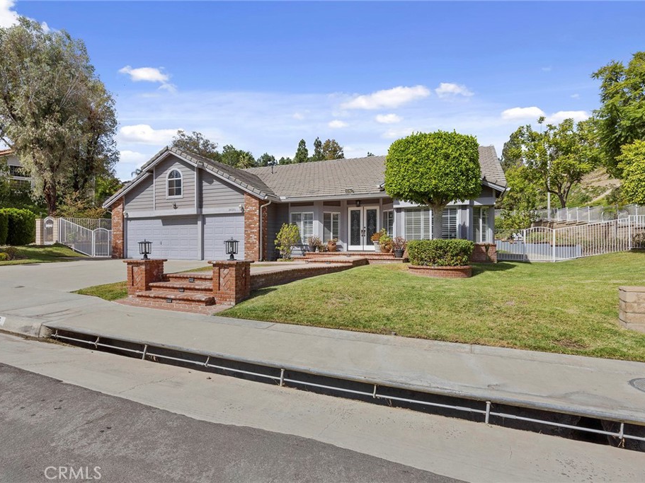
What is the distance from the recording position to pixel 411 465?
9.74ft

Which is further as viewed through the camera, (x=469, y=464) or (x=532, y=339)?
(x=532, y=339)

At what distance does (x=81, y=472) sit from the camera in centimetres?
288

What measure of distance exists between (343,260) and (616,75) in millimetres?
21912

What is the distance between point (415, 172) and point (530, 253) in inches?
380

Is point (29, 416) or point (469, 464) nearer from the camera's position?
point (469, 464)

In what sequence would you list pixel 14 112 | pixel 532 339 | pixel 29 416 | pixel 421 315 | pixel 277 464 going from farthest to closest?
1. pixel 14 112
2. pixel 421 315
3. pixel 532 339
4. pixel 29 416
5. pixel 277 464

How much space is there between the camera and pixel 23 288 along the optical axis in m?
10.9

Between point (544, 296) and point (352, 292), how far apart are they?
4.23 metres

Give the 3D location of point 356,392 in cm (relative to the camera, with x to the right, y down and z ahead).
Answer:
(40, 175, 427)

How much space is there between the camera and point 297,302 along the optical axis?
27.7 ft

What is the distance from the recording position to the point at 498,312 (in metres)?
7.24

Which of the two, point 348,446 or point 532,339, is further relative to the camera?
point 532,339

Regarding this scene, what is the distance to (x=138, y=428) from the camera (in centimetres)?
352

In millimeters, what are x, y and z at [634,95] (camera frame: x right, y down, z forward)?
(17519, -8200, 20560)

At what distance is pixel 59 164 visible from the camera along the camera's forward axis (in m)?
27.6

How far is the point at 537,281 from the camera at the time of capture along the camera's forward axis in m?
10.0

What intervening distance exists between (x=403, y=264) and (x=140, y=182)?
48.1 feet

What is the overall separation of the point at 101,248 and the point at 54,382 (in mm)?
22084

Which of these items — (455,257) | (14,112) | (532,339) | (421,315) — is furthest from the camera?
(14,112)

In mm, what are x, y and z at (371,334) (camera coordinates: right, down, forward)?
(889, 1694, 6670)

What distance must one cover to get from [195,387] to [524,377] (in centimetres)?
413

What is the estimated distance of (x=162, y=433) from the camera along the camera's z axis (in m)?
3.43
